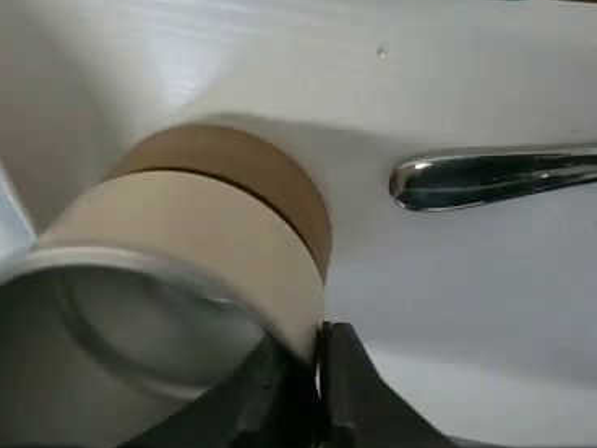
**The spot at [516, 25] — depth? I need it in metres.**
0.154

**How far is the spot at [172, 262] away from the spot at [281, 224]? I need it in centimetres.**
3.6

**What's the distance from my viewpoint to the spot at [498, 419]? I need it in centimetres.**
21.9

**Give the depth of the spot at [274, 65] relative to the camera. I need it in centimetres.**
17.5

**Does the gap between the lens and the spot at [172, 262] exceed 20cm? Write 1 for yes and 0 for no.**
0

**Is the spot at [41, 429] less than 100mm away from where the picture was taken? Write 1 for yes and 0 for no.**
0

